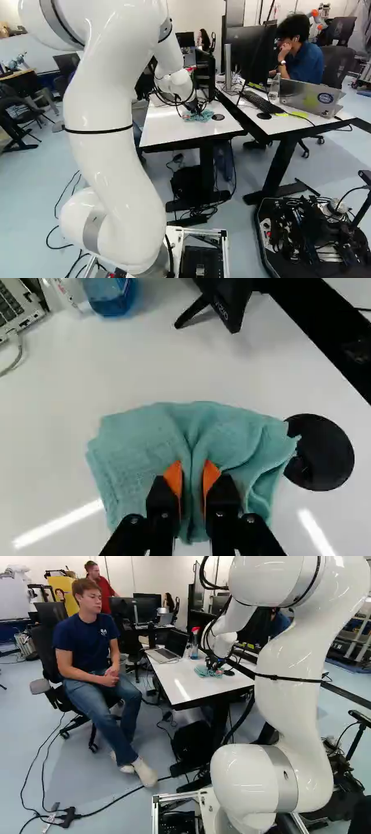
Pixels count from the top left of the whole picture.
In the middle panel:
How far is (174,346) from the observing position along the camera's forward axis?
28.8cm

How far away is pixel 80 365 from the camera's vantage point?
0.938ft

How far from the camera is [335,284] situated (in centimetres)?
30.7

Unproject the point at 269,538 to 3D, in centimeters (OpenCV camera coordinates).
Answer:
(4.7, 6.8, 10.3)

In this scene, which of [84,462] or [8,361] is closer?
[84,462]

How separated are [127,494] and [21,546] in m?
0.128

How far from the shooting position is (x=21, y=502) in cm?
21.3

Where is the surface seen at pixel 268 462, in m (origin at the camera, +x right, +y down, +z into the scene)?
(0.078, 0.043, 0.179)

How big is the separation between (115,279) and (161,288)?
0.281 ft

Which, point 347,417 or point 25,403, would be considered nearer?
point 347,417

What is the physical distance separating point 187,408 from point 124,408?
0.085 metres

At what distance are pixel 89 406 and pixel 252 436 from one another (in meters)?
0.203

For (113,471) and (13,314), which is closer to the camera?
(113,471)

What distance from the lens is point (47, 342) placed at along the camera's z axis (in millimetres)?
307

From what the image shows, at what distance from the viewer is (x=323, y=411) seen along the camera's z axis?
23.2 cm

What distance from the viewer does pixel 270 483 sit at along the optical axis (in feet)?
0.563

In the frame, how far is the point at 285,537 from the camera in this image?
0.180m
